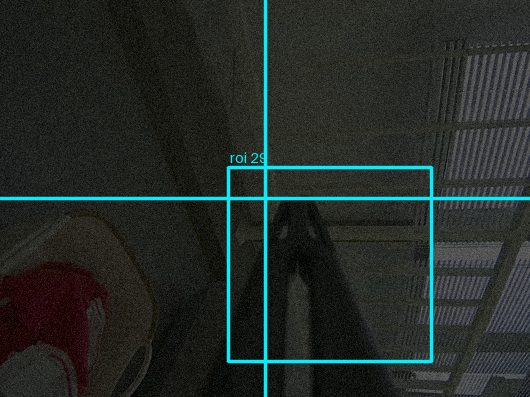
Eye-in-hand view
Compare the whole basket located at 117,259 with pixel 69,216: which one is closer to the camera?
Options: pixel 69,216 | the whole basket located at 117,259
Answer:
pixel 69,216
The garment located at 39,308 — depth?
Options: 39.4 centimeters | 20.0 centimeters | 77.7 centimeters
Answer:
39.4 centimeters
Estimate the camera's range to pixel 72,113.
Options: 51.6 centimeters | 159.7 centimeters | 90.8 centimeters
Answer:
51.6 centimeters
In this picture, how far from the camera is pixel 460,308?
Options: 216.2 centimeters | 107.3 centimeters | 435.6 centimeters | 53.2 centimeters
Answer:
107.3 centimeters
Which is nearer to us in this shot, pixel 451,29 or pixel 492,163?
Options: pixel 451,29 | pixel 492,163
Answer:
pixel 451,29
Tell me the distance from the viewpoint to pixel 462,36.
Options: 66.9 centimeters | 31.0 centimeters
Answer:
66.9 centimeters
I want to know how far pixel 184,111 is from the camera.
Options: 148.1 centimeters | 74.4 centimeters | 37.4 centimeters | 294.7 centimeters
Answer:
74.4 centimeters
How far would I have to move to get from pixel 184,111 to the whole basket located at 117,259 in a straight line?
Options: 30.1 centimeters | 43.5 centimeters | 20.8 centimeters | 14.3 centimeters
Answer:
43.5 centimeters
